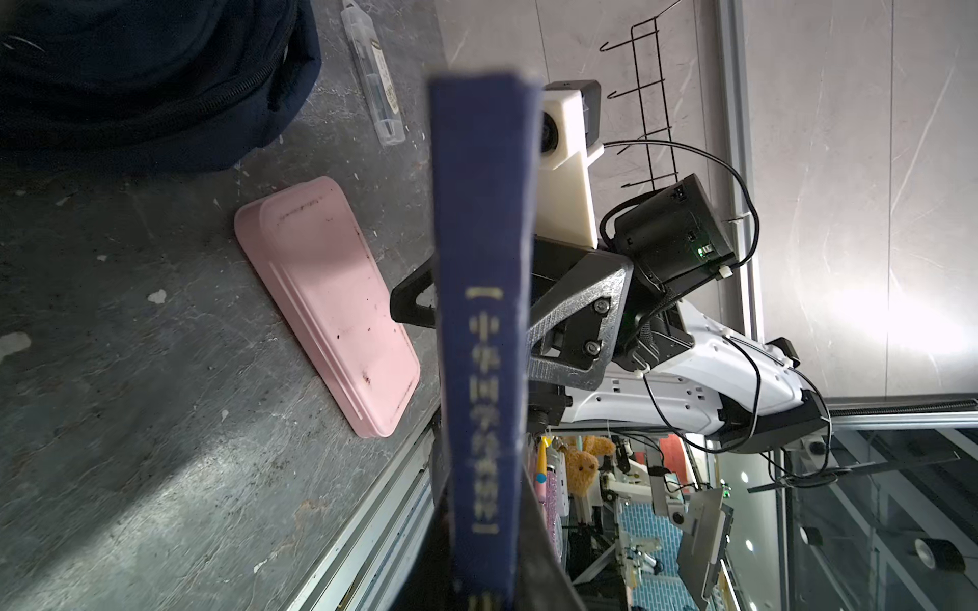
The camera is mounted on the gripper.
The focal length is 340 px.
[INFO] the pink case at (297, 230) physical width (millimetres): 85
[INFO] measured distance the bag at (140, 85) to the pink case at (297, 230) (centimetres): 10
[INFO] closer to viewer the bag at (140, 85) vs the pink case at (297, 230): bag
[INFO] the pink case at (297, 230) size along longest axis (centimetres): 20
